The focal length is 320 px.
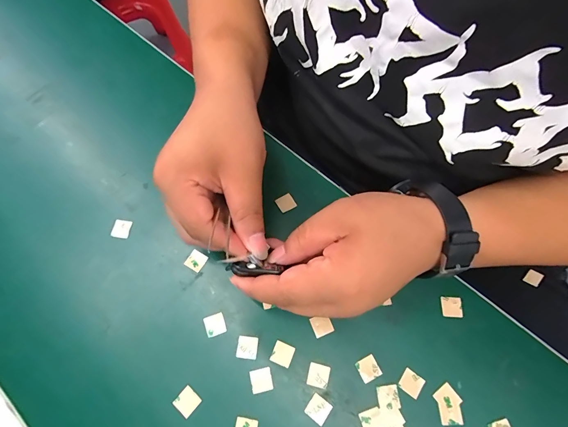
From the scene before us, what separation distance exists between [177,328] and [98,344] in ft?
0.209

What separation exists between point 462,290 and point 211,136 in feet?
0.764

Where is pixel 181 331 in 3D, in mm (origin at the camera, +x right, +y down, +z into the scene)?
(-82, 93, 254)

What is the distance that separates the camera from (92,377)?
0.797 ft

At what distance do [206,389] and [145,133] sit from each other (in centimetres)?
24.7

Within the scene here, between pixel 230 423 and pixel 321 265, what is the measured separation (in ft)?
0.447

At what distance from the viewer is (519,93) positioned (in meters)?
0.198

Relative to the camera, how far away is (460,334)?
25.3cm

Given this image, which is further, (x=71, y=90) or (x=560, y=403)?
(x=71, y=90)

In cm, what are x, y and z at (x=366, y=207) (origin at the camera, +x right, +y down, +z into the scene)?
(5.5, -0.4, 21.5)

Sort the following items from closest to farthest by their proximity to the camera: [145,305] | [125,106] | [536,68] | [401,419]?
[536,68] → [401,419] → [145,305] → [125,106]

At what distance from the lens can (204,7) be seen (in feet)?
0.939

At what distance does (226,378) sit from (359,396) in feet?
0.326

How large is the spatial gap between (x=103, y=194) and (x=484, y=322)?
35.0cm

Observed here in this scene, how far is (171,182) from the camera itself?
21.3 cm

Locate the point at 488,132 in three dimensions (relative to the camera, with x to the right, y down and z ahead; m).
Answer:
(0.143, -0.057, 0.224)

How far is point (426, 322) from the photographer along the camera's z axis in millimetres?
256

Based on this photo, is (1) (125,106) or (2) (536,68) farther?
(1) (125,106)

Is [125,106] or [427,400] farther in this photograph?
[125,106]

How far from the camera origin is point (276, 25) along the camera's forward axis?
0.885 feet

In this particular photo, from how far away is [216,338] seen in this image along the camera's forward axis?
25.1 centimetres

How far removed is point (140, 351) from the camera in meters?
0.249

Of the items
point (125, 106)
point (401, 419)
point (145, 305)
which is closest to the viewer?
point (401, 419)
